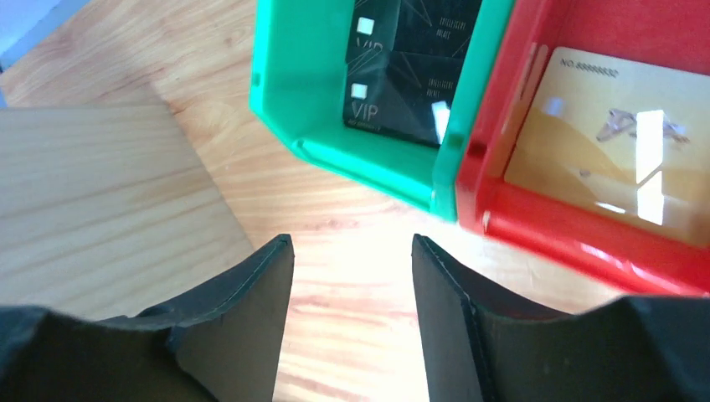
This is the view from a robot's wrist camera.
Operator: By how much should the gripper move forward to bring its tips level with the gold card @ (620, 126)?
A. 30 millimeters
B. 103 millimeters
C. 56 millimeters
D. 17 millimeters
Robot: C.
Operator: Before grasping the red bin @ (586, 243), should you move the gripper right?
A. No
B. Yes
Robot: B.
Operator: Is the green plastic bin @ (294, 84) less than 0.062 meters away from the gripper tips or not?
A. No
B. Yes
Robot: A.
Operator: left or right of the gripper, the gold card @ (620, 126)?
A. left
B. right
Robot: B.
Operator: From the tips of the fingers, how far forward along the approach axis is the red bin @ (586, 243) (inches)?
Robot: 0.3 inches
